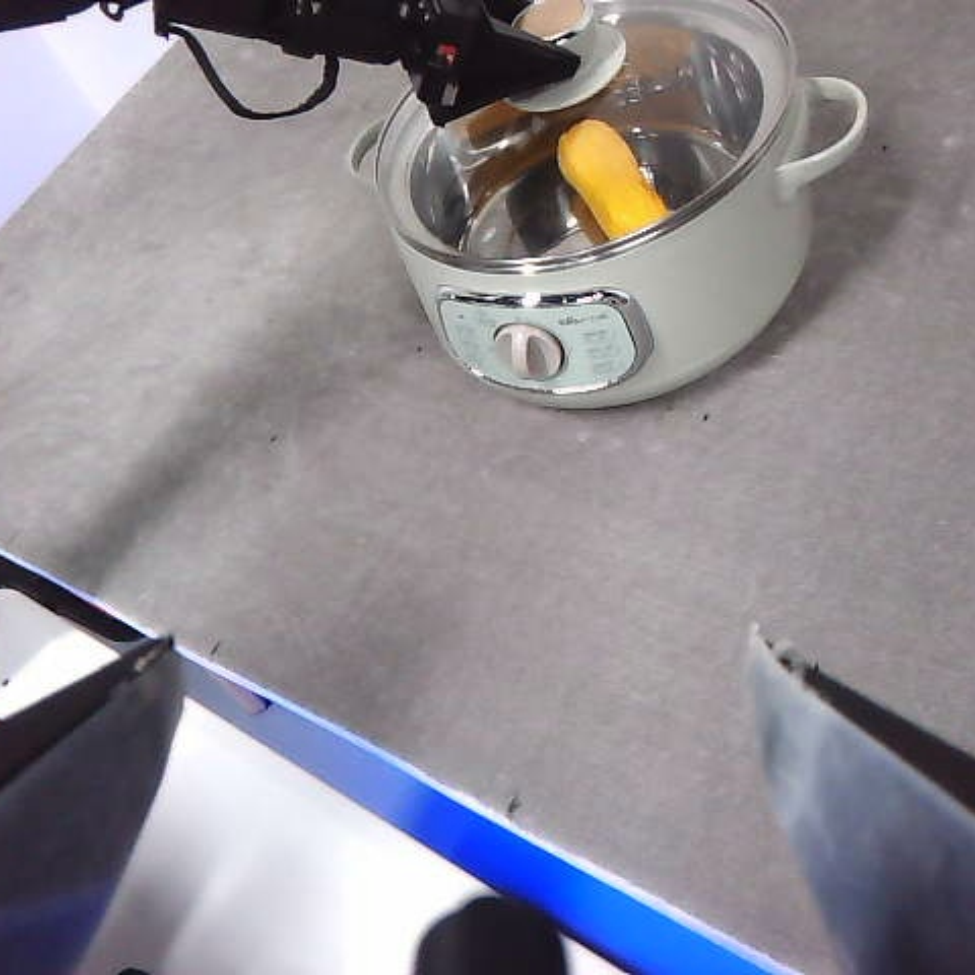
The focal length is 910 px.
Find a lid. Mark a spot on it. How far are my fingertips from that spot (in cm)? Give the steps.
Where the fingertips would meet: pixel (478, 661), depth ~ 13.4 cm
Lid: pixel (474, 187), depth ~ 59.5 cm
Forward = object depth - fingertip depth = 59.5 - 13.4 = 46.1 cm
Right of the fingertips ~ -0.3 cm
Down from the fingertips ~ -21.9 cm
Distance = sqrt(forward**2 + right**2 + down**2) = sqrt(46.1**2 + (-0.3)**2 + (-21.9)**2) = 51.0 cm
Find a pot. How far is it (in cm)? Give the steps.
Location: (565, 315)
Edges: (420, 301), (853, 85)
Size in pixels = sqrt((853 - 420)**2 + (301 - 85)**2) = 484 px
Actual size ~ 25.2 cm
Depth = focal length * actual size / size in pixels = 910 * 25.2 / 484 = 47.4 cm
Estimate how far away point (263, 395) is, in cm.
66.4
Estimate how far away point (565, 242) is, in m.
0.61
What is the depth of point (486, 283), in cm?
47.3
